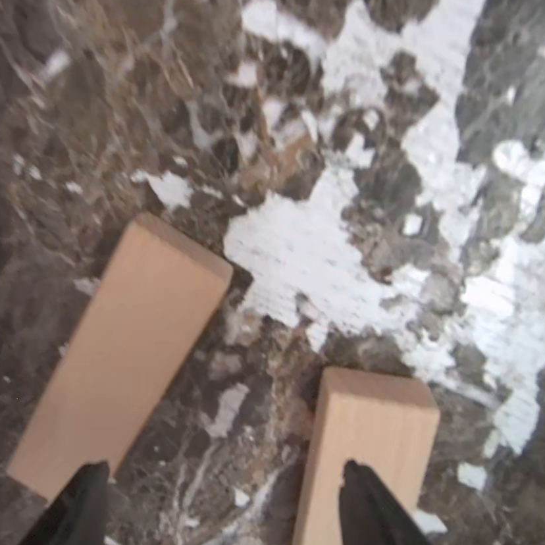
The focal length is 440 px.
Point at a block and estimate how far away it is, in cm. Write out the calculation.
Position in the image: (165, 280)
Edge pixels: (70, 342), (165, 390)
Apparent span = √((165 − 70)² + (390 − 342)²) = 106 px
Actual span ≈ 2.9 cm
Depth = focal length × actual span ÷ apparent span = 440 × 2.9 ÷ 106 = 12.0 cm
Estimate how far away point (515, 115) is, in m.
0.105
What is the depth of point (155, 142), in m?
0.117
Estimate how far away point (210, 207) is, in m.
0.121
